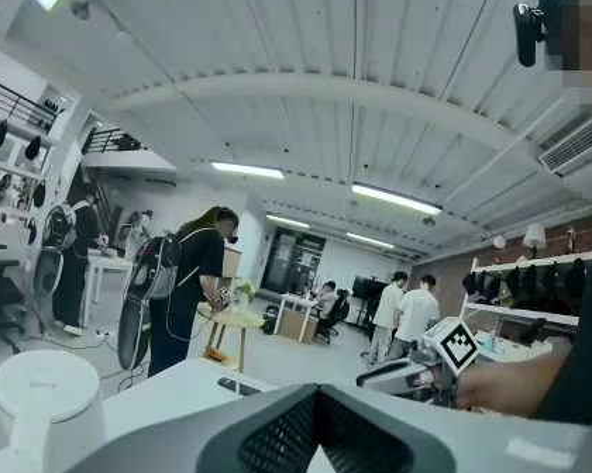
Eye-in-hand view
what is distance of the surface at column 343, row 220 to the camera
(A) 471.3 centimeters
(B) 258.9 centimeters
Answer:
A
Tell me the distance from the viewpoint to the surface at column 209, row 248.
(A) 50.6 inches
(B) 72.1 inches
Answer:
A
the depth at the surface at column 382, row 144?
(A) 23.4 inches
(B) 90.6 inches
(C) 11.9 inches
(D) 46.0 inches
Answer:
B
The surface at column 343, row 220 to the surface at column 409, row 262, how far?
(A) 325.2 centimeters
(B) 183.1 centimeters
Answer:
B
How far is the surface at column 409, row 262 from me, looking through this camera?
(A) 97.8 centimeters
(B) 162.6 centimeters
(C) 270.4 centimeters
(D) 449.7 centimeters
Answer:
D
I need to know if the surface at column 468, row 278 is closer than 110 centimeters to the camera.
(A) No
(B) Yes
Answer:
A
